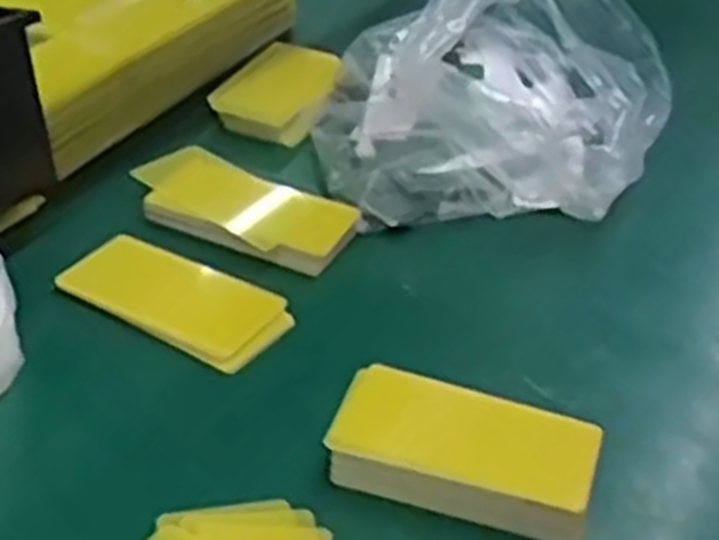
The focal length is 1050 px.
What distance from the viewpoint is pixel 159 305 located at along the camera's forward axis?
0.68 metres

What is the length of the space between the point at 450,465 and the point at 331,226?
248mm

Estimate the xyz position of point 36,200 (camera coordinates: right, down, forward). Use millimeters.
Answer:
(-223, -48, 734)

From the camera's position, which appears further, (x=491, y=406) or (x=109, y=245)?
(x=109, y=245)

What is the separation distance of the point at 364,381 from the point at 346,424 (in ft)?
0.11

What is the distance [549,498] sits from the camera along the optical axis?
1.744 ft

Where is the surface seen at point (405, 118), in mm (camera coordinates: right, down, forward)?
(36, -119, 832)

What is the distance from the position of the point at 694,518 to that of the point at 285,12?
64.9 centimetres

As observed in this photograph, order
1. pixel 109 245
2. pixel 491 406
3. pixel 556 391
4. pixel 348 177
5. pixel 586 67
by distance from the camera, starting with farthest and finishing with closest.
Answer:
pixel 586 67 > pixel 348 177 > pixel 109 245 > pixel 556 391 > pixel 491 406

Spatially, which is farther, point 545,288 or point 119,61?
point 119,61

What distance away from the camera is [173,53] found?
930 mm

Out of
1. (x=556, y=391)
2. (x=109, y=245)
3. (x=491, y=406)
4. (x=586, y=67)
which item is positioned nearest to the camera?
(x=491, y=406)

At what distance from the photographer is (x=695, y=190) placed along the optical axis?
903mm

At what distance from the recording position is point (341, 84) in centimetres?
90.0

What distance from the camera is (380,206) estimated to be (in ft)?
2.58

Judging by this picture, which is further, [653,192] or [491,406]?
[653,192]

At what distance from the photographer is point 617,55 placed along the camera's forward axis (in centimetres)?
95.6

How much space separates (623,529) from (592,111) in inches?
17.36

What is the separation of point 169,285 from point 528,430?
0.26 m

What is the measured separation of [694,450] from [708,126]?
45.5 cm

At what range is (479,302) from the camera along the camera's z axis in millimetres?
718

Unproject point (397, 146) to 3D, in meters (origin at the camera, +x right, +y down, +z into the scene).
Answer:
(0.030, -0.097, 0.829)

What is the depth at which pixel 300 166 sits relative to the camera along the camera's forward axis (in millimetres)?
856
